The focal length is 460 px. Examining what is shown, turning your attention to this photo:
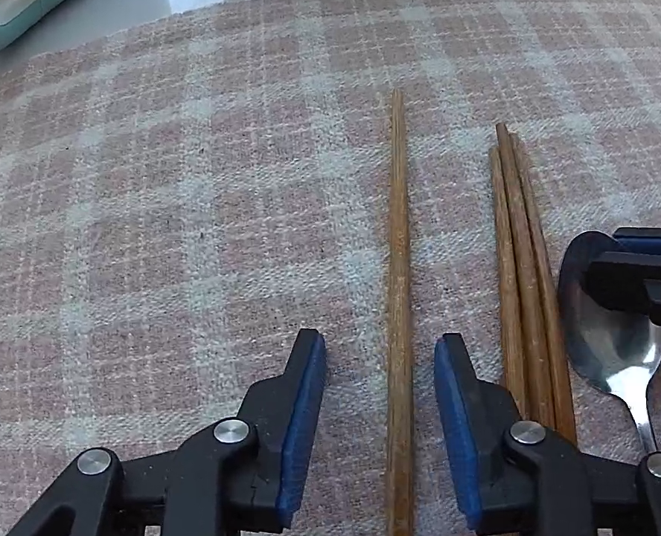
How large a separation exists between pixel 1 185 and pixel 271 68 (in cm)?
12.9

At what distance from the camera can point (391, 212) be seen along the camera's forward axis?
0.143m

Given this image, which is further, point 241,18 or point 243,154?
point 241,18

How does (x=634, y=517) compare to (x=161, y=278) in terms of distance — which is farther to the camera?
(x=161, y=278)

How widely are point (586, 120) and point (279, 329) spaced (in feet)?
0.464

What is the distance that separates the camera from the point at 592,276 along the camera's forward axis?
119mm

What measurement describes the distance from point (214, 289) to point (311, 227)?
3.6cm

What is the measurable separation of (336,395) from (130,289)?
2.88 inches

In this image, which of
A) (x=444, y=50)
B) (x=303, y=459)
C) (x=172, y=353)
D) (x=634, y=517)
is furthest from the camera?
(x=444, y=50)

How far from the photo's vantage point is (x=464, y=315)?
13.0 cm

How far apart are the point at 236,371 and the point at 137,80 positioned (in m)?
0.133

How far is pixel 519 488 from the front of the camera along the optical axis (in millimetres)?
69

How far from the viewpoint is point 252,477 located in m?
0.075

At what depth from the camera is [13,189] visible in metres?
0.157

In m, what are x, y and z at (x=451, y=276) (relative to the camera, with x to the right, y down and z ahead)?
(0.036, 0.003, 0.135)

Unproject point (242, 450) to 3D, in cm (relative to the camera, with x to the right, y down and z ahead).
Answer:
(-1.6, 3.3, 7.8)

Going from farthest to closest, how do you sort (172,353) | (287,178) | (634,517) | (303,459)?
(287,178) > (172,353) > (303,459) > (634,517)

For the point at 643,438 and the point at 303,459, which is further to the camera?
the point at 643,438

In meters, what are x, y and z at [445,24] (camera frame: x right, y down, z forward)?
(0.050, -0.109, 0.180)

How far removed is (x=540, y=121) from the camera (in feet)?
0.514

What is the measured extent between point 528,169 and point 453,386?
3.59 inches

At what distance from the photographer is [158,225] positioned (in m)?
0.147

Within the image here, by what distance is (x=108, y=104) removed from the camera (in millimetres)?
171
